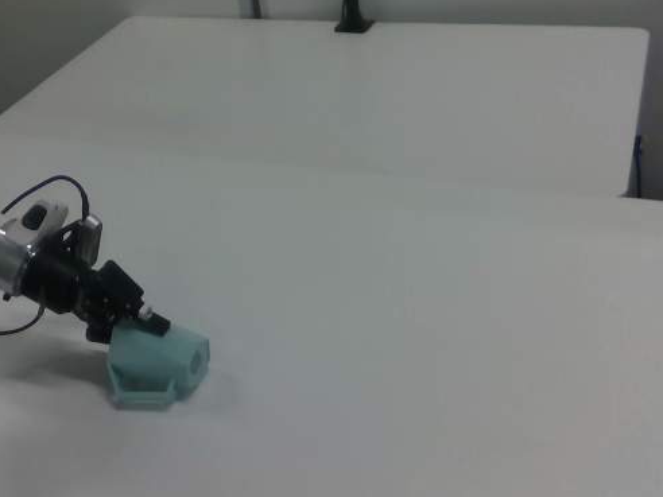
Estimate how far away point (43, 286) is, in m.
0.98
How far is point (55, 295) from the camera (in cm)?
97.6
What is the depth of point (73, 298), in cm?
100.4
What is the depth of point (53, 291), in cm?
97.6
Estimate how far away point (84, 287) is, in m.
0.98
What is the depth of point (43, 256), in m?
0.99
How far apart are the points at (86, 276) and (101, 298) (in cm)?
3.2
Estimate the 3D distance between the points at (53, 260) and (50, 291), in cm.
3.8
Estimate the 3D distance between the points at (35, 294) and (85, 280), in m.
0.07
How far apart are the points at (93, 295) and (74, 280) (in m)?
0.03
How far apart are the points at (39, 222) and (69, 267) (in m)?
0.07
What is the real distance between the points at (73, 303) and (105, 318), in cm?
4.5
